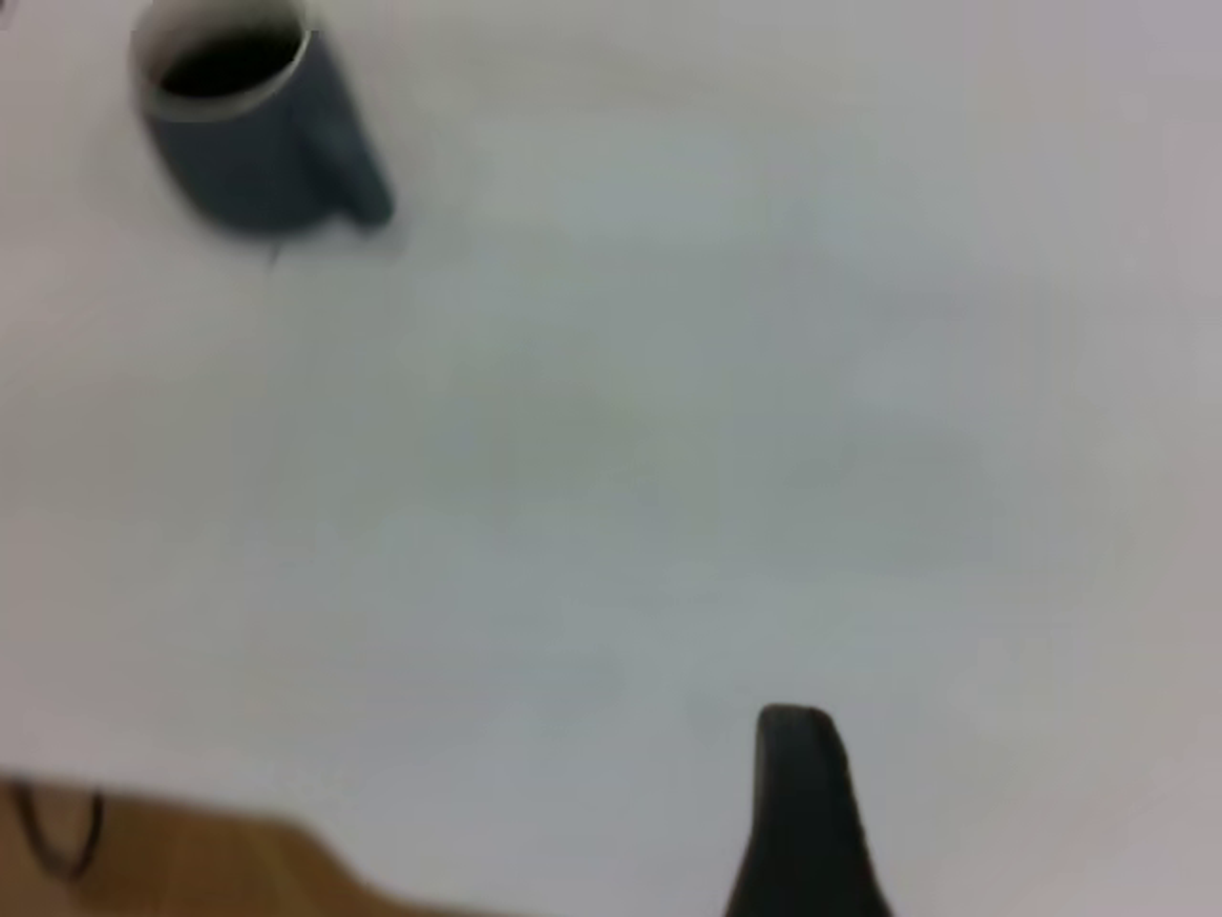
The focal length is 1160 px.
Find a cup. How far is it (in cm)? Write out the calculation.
Pixel: (252, 123)
Opposite edges: (162, 156), (343, 82)
Size in pixels = √((343 - 162)² + (156 - 82)²) = 196 px
Real size ≈ 8.3 cm
Distance = focal length × real size / size in pixels = 1160 × 8.3 / 196 = 49.1 cm
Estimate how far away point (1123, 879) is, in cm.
43.5
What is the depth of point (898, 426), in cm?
51.0
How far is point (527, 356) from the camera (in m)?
0.53
